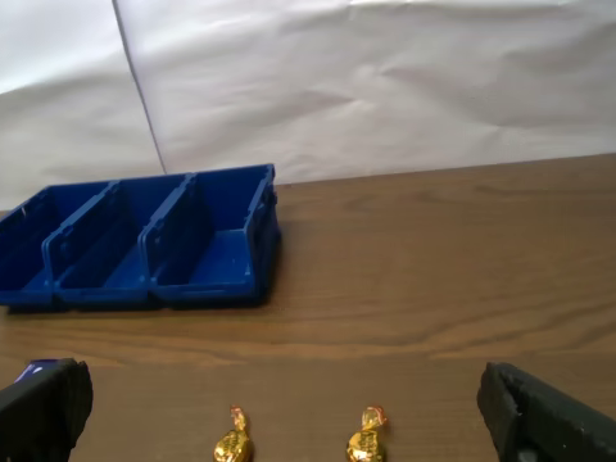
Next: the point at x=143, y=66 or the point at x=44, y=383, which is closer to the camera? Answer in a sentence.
For the point at x=143, y=66 versus the point at x=44, y=383, closer to the camera is the point at x=44, y=383.
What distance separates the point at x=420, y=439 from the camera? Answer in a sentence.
In camera coordinates, the point at x=420, y=439 has a depth of 0.259 meters.
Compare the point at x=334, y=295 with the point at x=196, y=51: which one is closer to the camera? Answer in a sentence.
Of the point at x=196, y=51 and the point at x=334, y=295, the one nearer the lens is the point at x=334, y=295.
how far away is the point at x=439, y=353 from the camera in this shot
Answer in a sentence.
Relative to the camera, the point at x=439, y=353 sits at a depth of 0.317 meters.
